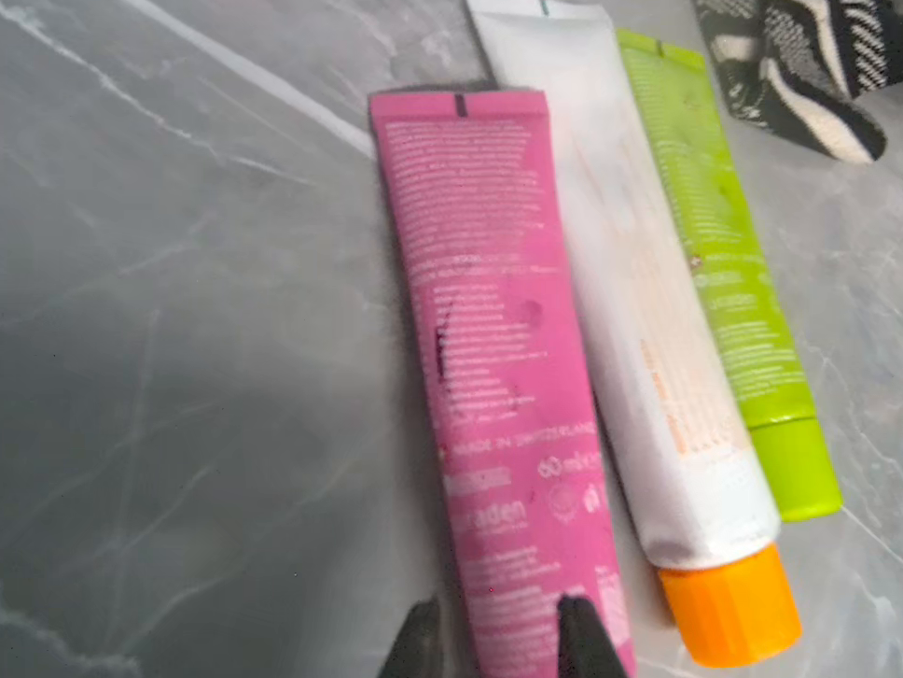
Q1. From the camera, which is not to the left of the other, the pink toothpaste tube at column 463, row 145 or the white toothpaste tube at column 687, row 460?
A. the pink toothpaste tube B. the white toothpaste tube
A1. B. the white toothpaste tube

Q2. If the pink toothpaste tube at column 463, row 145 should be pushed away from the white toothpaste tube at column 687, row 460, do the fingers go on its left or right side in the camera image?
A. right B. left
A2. A. right

